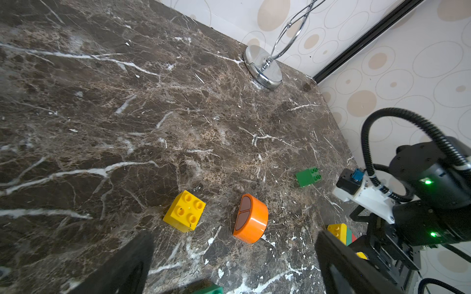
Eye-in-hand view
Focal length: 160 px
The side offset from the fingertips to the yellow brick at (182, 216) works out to 6 centimetres left.
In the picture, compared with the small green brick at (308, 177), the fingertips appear lower.
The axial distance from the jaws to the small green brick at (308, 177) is 24 centimetres.
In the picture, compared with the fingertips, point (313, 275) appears lower.
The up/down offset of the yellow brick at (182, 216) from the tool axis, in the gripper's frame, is 6 centimetres down.
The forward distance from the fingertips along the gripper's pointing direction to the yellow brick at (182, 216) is 7 centimetres.
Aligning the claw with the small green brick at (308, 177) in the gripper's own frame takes 17 centimetres right and 13 centimetres down.
